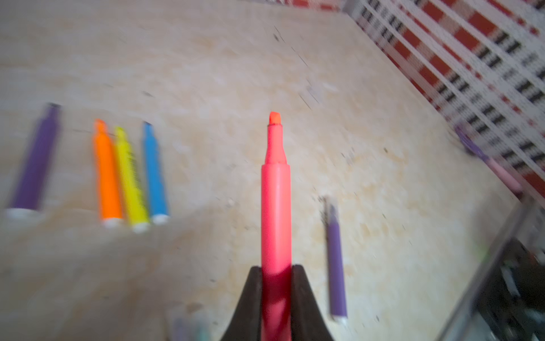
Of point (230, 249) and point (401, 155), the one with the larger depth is point (401, 155).
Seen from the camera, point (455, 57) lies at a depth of 0.512m.
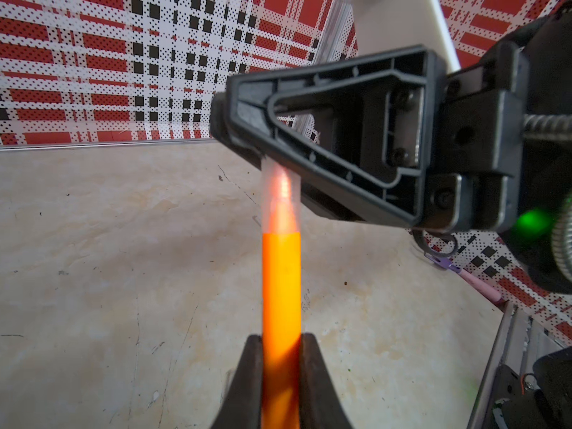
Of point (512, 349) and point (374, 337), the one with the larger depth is point (512, 349).
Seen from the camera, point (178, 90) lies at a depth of 0.578m.
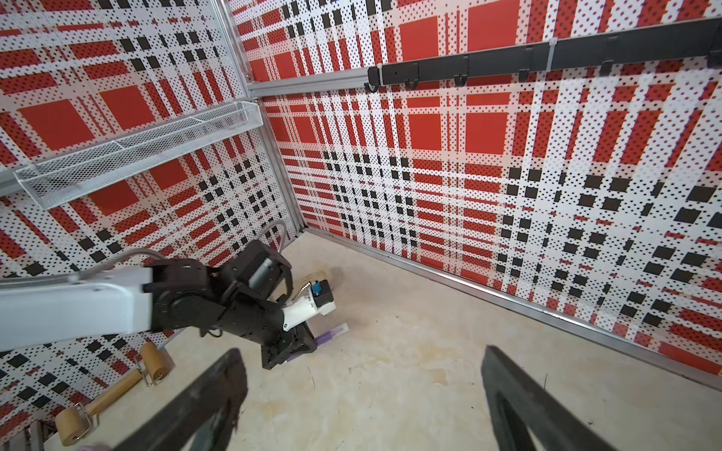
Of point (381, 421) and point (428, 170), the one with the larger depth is point (428, 170).
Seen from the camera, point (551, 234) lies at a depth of 0.483m.
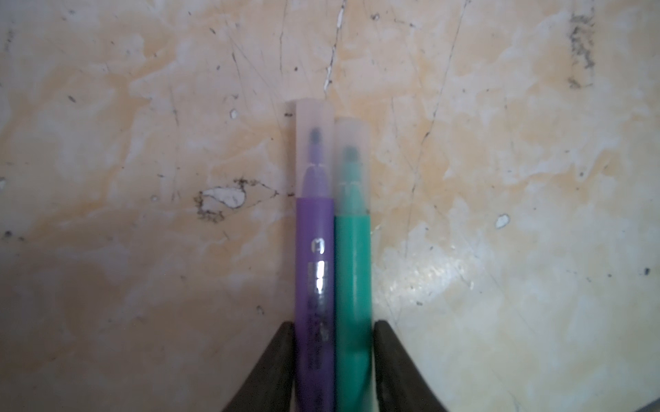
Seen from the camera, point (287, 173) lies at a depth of 0.099m.
